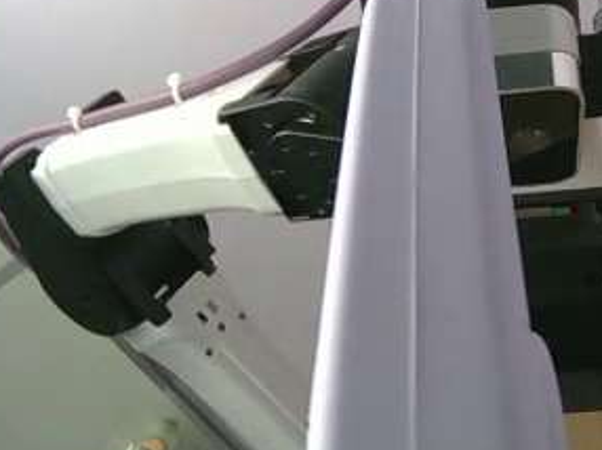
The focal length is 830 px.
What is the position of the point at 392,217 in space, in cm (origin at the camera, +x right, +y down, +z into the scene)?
(0.8, -0.1, 6.7)

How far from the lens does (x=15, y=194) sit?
501 millimetres

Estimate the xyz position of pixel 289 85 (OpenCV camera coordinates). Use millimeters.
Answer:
(-4, -57, 342)

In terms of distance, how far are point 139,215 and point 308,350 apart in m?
0.489

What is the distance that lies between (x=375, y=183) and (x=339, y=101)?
0.814 ft

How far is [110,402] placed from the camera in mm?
1035

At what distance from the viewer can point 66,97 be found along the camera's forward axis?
0.856m

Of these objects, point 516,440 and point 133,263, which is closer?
point 516,440

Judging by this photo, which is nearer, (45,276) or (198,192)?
(198,192)

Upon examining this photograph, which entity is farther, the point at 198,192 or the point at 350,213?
the point at 198,192

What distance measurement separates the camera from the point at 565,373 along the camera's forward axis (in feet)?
0.758

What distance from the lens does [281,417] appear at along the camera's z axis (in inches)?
21.90

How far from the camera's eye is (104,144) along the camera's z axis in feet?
1.478

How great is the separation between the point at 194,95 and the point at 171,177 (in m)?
0.042

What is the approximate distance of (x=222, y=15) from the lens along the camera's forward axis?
2.612 feet

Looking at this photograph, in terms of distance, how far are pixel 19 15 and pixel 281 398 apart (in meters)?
0.481

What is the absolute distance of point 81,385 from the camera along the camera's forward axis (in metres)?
1.033

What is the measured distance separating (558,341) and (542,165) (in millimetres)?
54

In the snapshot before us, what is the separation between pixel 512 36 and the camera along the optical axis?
176 millimetres

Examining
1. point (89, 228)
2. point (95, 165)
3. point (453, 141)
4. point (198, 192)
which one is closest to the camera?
point (453, 141)

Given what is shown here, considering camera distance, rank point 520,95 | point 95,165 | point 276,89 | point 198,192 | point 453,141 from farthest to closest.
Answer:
point 95,165 → point 198,192 → point 276,89 → point 520,95 → point 453,141

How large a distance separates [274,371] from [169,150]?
21.1cm

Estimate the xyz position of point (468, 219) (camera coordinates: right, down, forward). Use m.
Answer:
(0.014, 0.000, 0.066)
